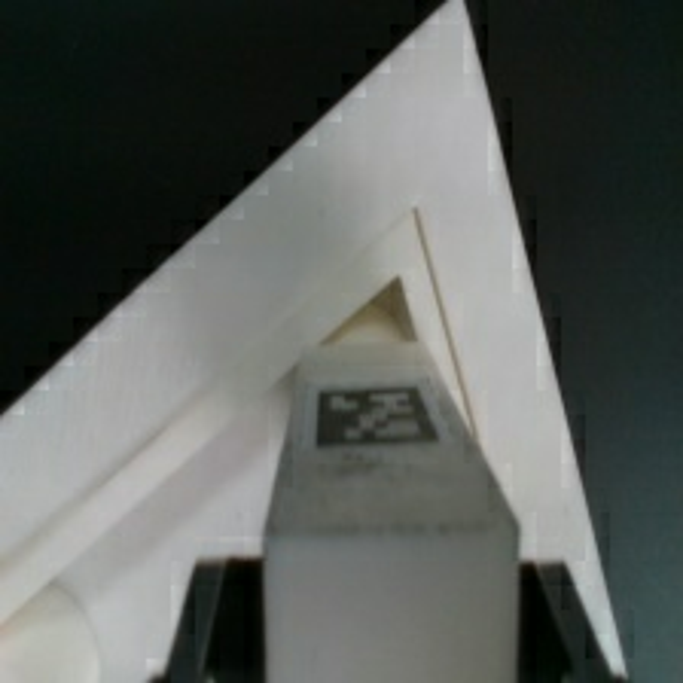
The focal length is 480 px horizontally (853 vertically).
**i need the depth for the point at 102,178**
In this image, the depth of the point at 102,178 is roughly 140 millimeters.

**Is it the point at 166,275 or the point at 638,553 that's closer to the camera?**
Looking at the point at 166,275 and the point at 638,553, what sits nearer the lens is the point at 166,275.

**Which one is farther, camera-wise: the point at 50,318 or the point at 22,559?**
From the camera's viewpoint, the farther of the point at 50,318 and the point at 22,559 is the point at 50,318.

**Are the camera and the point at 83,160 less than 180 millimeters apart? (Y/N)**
Y

